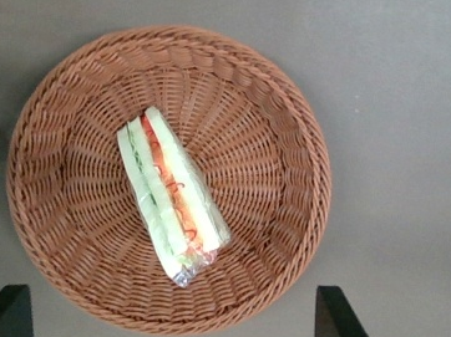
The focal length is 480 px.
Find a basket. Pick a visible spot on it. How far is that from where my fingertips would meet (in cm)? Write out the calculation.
Where the fingertips would meet: at (178, 292), depth ≈ 16.3 cm
Basket: at (242, 120), depth ≈ 45.9 cm
Forward = object depth - fingertip depth = 45.9 - 16.3 = 29.6 cm
Right of the fingertips ≈ 3.9 cm
Down from the fingertips ≈ -7.0 cm
Straight-line distance = √(forward² + right² + down²) = √(29.6² + 3.9² + (-7.0)²) = 30.7 cm
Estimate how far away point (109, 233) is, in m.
0.49
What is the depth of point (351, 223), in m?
0.50
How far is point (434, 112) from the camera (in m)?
0.47
